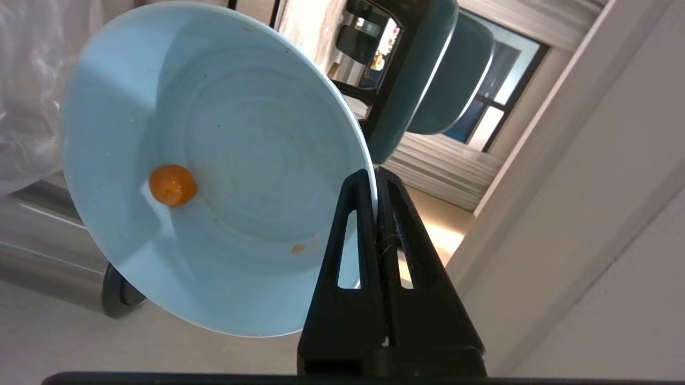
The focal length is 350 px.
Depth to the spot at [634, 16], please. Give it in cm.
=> Maybe 48.1 centimeters.
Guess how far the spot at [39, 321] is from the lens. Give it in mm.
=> Looks like 490 millimeters.
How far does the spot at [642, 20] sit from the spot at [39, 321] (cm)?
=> Straight line: 94.2 centimeters.
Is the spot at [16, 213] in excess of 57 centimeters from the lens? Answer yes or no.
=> No.
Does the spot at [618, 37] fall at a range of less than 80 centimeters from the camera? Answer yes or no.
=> Yes.
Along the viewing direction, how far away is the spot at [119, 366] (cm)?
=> Roughly 47.7 centimeters.
